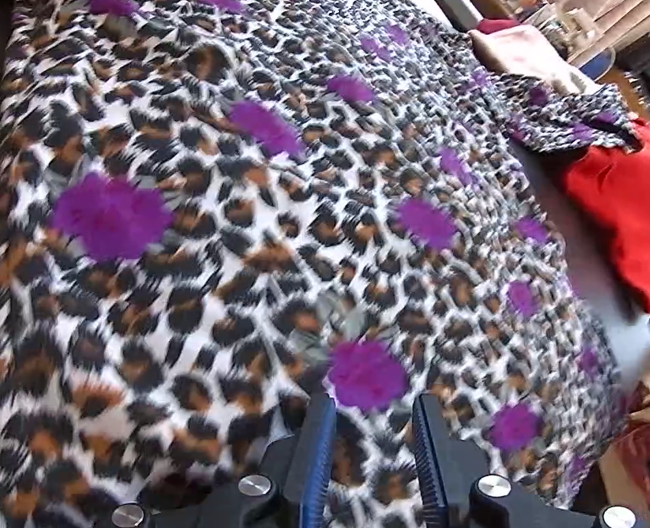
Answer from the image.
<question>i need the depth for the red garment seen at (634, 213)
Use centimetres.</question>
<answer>45.1 cm</answer>
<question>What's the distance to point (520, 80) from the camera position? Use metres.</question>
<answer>0.493 m</answer>
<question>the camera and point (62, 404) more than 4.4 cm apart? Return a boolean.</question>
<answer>True</answer>
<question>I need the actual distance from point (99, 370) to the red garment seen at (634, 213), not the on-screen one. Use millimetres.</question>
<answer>594 mm</answer>
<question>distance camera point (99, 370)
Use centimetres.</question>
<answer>9.4 cm</answer>
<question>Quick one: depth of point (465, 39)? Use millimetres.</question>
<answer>524 mm</answer>
